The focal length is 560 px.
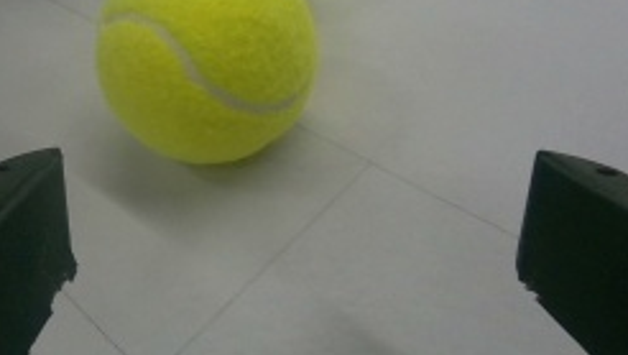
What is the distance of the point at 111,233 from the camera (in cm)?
16.2

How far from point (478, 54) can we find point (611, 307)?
0.494 ft

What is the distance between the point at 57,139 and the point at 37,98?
29 mm

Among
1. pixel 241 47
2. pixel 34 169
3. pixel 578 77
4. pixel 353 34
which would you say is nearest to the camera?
pixel 34 169

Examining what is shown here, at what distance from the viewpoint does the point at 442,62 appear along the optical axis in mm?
215

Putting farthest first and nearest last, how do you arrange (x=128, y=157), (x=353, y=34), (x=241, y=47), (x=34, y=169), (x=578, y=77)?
1. (x=353, y=34)
2. (x=578, y=77)
3. (x=128, y=157)
4. (x=241, y=47)
5. (x=34, y=169)

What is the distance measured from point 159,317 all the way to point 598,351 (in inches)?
3.94

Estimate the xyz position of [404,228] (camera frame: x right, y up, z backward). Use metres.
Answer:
(0.025, -0.014, -0.163)

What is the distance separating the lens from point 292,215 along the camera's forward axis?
0.17m

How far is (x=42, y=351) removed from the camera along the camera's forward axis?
0.14 m

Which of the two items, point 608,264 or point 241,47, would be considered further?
point 241,47

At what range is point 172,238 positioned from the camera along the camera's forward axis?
0.16 metres

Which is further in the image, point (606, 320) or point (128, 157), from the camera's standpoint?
point (128, 157)

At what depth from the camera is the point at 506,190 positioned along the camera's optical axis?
17.3cm

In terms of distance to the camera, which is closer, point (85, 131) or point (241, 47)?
point (241, 47)

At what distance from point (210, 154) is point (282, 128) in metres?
0.02

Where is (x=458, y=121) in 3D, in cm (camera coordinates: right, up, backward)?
(4.7, 1.9, -19.3)

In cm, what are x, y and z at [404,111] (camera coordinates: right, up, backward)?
(3.1, 2.3, -19.7)

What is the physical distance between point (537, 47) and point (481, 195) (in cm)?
8.2

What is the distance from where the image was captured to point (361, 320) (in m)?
0.14

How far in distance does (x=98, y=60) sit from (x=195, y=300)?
0.07m

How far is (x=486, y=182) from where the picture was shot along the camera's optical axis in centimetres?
17.5

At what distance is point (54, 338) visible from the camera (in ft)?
0.46
